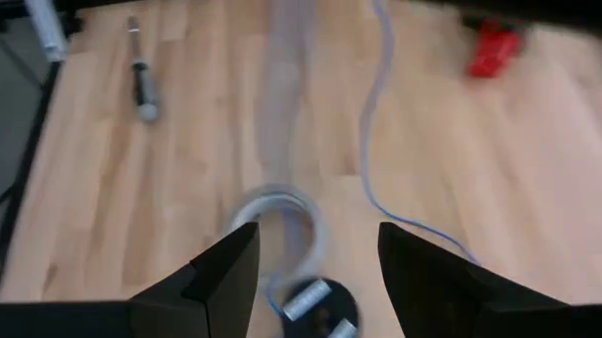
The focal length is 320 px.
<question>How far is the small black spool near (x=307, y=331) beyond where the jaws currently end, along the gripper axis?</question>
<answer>130 mm</answer>
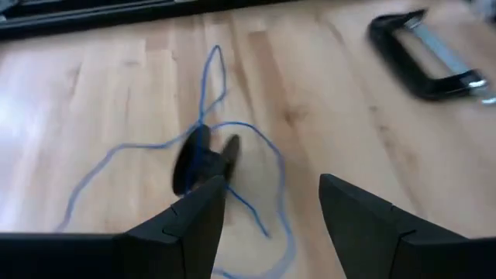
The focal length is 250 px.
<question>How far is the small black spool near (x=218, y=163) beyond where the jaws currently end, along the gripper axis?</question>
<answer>108 mm</answer>
